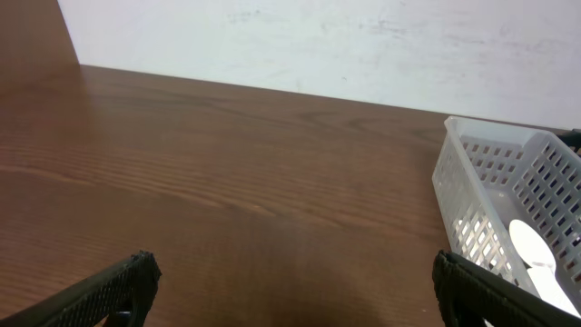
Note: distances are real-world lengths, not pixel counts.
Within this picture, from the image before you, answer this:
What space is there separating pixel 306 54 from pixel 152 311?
19.29 inches

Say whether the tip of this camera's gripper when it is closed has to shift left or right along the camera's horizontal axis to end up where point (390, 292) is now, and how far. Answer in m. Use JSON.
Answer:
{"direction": "right", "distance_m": 0.091}

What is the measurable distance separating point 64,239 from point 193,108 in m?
0.30

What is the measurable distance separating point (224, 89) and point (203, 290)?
1.446ft

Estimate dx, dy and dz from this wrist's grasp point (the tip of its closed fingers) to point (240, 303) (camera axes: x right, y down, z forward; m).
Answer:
(-0.043, 0.085, 0.155)

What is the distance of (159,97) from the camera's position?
555mm

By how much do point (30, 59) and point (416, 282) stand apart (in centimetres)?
73.2

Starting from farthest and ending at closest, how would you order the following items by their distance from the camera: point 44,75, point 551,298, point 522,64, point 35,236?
point 44,75
point 522,64
point 35,236
point 551,298

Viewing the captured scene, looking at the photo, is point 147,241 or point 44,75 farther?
point 44,75

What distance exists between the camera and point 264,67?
0.60 m

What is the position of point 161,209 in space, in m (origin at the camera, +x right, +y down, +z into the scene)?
(-0.147, 0.051, 0.329)

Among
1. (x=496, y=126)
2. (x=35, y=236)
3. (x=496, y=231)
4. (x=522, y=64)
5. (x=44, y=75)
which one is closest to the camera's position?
(x=496, y=231)

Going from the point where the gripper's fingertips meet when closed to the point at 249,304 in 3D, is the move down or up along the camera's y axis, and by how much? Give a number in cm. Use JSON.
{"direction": "down", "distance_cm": 8.6}

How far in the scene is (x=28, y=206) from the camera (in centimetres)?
31.7

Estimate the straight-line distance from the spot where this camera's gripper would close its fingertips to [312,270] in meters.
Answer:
0.20

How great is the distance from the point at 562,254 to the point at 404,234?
0.15 meters

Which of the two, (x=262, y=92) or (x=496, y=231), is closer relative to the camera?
(x=496, y=231)

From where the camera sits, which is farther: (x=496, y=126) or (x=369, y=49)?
(x=369, y=49)

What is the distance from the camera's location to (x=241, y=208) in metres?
0.34

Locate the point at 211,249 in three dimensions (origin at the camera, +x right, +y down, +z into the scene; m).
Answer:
(-0.080, 0.085, 0.292)

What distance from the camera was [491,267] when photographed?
0.755ft

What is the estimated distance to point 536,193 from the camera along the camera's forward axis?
1.133ft

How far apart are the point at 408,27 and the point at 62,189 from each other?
0.57 metres

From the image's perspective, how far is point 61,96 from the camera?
528mm

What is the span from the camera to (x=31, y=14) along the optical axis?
53.3 cm

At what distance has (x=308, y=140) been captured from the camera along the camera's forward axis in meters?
0.47

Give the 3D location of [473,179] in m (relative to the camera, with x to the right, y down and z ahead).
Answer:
(0.168, 0.014, 0.271)
